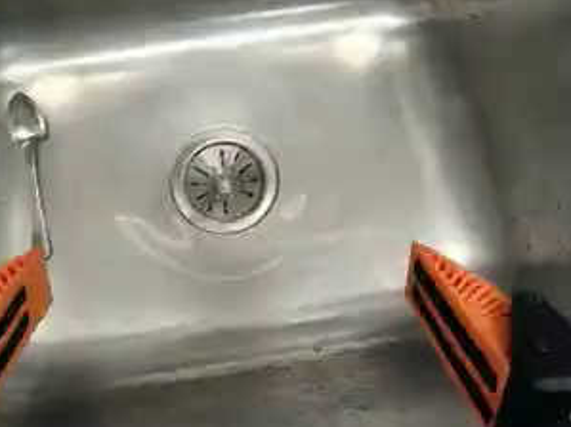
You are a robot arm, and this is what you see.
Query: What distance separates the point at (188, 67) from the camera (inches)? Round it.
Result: 19 in from the camera.
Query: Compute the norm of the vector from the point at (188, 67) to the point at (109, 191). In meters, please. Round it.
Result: I'd say 0.16 m.
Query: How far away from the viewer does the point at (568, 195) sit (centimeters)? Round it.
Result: Maybe 40 cm.
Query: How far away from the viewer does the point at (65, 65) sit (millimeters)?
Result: 452 mm.
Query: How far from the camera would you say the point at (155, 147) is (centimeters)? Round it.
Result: It's roughly 47 cm from the lens.
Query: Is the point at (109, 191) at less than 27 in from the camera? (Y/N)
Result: Y
